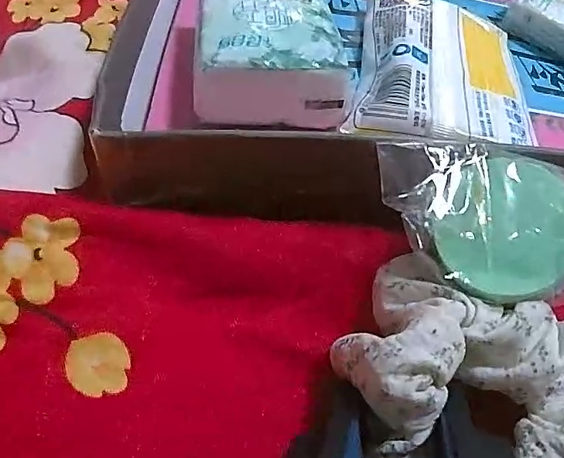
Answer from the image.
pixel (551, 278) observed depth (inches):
4.1
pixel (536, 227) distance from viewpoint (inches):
4.2
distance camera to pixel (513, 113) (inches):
6.5
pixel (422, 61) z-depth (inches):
6.9
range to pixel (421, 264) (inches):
4.6
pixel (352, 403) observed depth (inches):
4.0
